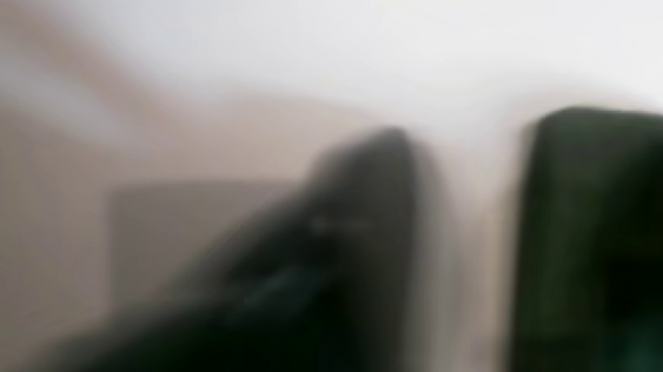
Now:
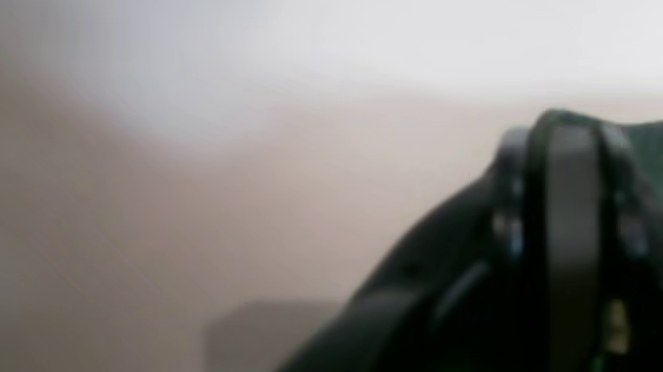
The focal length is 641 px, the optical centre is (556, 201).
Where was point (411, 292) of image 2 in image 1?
on the gripper
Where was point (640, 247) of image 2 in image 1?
on the gripper
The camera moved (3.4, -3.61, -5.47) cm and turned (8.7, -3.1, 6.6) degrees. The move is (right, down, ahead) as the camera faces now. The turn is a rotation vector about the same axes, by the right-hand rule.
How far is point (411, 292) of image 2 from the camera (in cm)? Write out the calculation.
Same point in image 1: it moves with the camera, so can't triangulate
Depth by eye ≈ 8.0 cm
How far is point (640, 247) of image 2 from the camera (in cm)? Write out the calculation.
Same point in image 1: it moves with the camera, so can't triangulate
Depth by eye ≈ 8.9 cm
